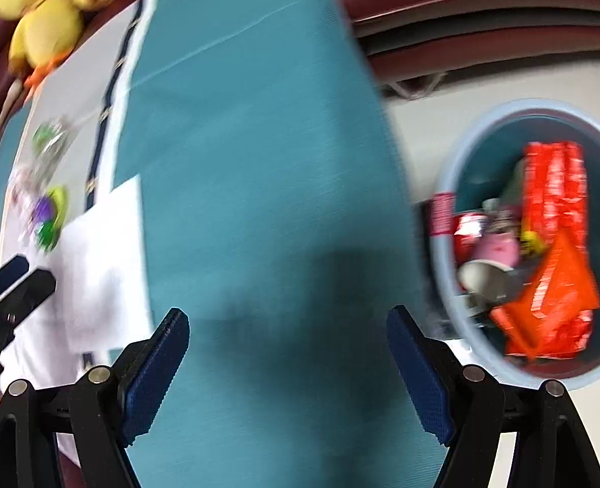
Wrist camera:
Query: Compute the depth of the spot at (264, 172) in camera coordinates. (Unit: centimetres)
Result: Relative to the camera, the spot at (264, 172) sits at a depth of 18.5 cm.
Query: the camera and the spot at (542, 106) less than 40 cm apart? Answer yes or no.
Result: yes
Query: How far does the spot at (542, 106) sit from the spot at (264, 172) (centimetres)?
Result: The straight-line distance between the spot at (264, 172) and the spot at (542, 106) is 23.7 cm.
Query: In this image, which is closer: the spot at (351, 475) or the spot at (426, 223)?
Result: Between the spot at (351, 475) and the spot at (426, 223), the one closer to the camera is the spot at (351, 475).
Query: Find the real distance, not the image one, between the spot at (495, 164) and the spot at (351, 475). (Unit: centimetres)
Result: Straight-line distance, the spot at (495, 164) to the spot at (351, 475): 27.8 cm.
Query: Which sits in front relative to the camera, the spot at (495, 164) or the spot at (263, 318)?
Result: Looking at the spot at (495, 164) and the spot at (263, 318), the camera sits closer to the spot at (263, 318).
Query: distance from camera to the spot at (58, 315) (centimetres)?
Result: In this image, the depth of the spot at (58, 315) is roughly 24.6 cm.
